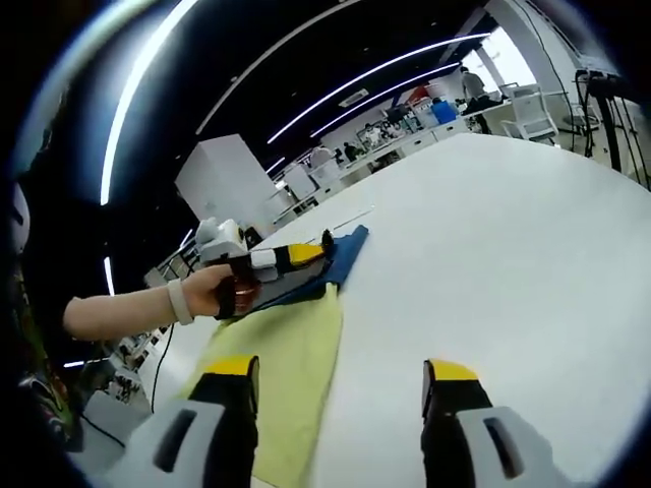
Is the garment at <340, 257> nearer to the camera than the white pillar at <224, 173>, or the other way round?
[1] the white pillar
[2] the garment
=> 2
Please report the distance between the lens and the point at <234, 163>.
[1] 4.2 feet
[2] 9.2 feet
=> 2
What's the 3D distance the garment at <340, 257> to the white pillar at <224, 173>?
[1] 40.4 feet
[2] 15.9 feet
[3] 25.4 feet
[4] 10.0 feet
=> 4
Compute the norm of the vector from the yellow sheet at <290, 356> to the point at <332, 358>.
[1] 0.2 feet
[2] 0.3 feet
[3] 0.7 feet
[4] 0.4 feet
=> 1
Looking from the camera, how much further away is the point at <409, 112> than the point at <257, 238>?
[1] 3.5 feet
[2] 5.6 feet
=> 2
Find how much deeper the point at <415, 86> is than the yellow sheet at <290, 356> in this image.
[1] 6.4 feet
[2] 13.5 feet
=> 2
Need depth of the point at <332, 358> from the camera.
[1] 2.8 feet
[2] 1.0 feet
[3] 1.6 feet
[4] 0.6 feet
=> 4
